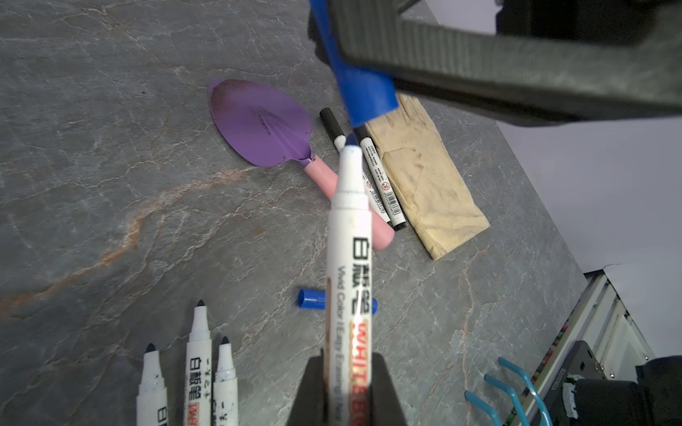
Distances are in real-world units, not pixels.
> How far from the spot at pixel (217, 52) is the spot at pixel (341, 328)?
About 286mm
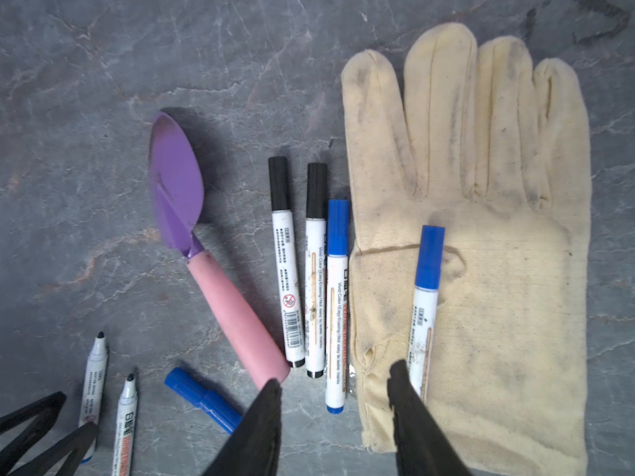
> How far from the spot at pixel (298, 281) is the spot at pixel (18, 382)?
About 338mm
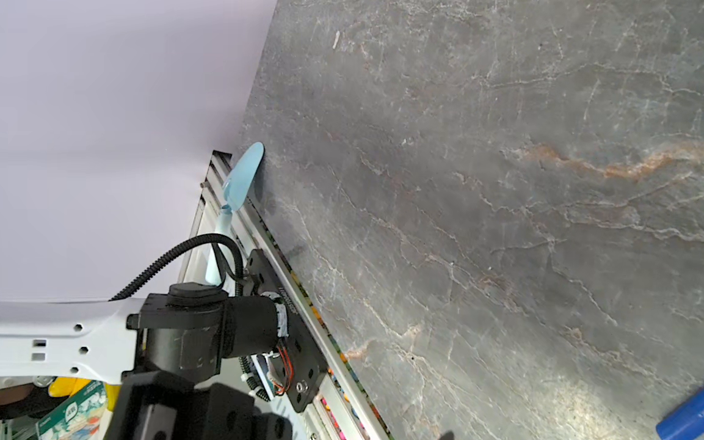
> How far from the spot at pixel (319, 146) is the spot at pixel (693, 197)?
About 346mm
